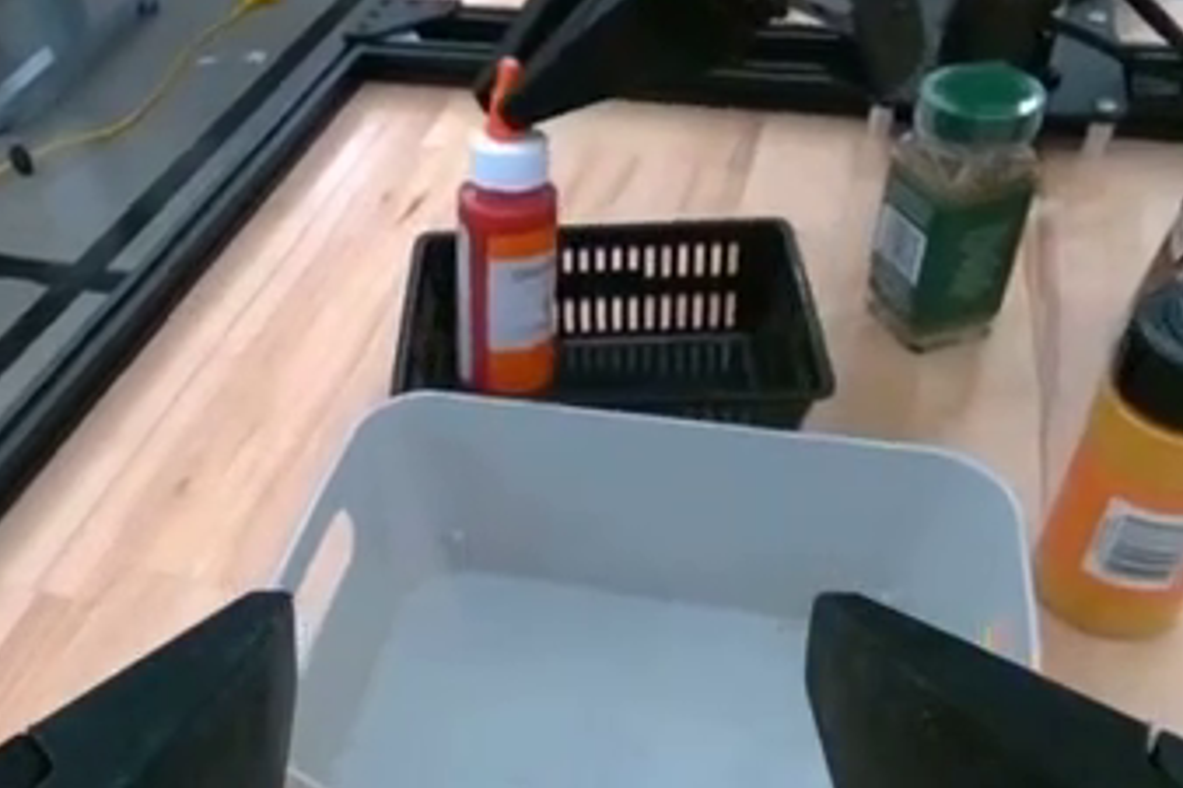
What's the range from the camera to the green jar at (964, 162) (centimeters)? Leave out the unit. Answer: 42.5
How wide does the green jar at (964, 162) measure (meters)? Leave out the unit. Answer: 0.053
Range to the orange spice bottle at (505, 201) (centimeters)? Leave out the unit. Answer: 37.1
